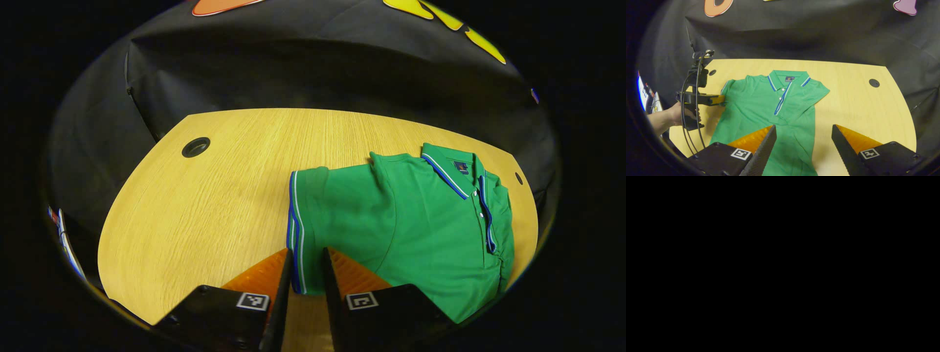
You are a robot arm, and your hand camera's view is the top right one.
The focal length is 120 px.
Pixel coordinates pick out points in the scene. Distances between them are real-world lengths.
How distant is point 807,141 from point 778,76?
30.9cm

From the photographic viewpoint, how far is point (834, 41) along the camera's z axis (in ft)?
1.416

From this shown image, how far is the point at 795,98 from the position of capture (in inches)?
14.93

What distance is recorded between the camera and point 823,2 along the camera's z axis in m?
0.288

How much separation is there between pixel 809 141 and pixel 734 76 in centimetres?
45.4

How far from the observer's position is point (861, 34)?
1.139ft

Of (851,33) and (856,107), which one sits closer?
(856,107)

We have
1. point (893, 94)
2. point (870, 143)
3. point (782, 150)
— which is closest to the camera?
point (870, 143)

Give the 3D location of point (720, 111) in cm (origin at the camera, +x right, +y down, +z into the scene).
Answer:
(-24.2, 10.5, 37.8)

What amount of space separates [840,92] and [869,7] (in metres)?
0.416

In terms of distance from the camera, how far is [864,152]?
2.33 inches

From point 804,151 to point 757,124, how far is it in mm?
160

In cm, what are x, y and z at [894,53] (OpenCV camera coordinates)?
(54.8, -18.4, 32.5)

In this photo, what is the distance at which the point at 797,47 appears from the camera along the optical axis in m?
0.528

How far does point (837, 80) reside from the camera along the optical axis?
415mm

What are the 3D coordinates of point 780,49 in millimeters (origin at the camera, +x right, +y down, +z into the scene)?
(-19, -230, 573)

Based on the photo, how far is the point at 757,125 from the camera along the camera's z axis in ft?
1.050

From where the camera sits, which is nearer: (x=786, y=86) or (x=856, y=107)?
(x=856, y=107)

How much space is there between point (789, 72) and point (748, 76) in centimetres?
18.5

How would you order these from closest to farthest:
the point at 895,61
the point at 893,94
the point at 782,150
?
the point at 782,150 → the point at 893,94 → the point at 895,61

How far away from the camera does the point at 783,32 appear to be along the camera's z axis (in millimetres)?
475

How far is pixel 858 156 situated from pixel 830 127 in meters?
0.252

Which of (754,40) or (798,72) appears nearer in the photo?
(798,72)
